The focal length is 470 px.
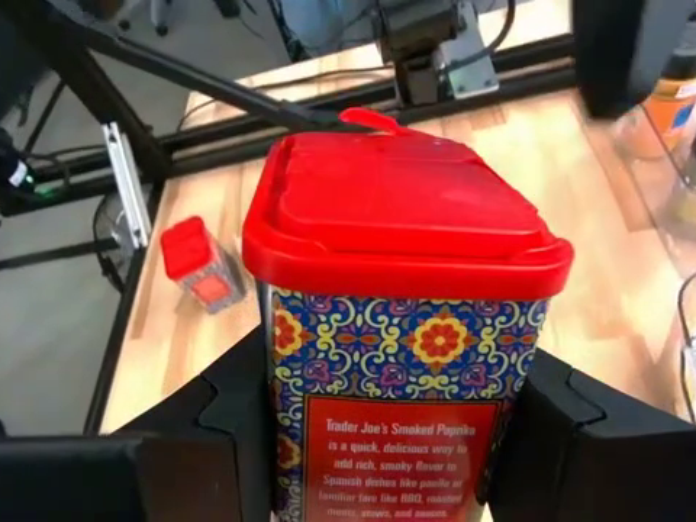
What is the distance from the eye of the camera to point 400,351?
64 millimetres

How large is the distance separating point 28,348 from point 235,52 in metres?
1.586

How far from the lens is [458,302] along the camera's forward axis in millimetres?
61

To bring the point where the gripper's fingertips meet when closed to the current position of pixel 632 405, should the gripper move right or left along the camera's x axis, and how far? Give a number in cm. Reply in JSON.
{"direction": "right", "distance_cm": 3.3}

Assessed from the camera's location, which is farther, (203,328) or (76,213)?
(76,213)

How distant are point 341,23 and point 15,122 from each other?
1989mm

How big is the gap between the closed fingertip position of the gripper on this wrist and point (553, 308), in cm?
33.8

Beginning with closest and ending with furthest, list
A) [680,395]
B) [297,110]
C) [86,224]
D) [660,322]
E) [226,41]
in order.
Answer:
[680,395] < [660,322] < [297,110] < [86,224] < [226,41]

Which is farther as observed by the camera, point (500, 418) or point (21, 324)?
point (21, 324)

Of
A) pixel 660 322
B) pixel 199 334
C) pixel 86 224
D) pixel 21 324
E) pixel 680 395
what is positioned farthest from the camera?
pixel 86 224

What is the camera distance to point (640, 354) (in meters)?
0.366

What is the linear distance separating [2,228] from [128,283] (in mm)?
2049

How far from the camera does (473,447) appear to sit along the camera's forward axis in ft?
0.239

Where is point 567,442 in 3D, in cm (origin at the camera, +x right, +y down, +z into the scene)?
(3.0, 2.5, 6.6)

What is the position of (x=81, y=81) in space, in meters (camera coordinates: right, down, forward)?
(-0.292, -0.196, 0.504)

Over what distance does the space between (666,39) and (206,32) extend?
2.815 metres

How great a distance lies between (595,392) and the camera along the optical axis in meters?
0.071

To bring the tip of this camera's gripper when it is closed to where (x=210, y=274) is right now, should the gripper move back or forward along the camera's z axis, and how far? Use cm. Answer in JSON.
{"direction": "forward", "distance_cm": 33.8}

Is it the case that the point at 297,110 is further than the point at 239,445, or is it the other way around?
the point at 297,110

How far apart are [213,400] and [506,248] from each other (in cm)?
4.5

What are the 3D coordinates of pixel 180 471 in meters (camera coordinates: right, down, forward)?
(-0.016, 0.020, 0.044)

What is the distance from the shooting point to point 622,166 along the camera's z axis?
461mm

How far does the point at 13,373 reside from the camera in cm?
159.1

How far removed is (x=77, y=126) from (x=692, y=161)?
8.806 ft

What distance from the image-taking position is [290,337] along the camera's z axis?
6.3 cm

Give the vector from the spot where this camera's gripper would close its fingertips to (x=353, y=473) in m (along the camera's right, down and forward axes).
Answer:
(-0.007, 0.015, -0.036)

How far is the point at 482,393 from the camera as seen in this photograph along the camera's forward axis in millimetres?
69
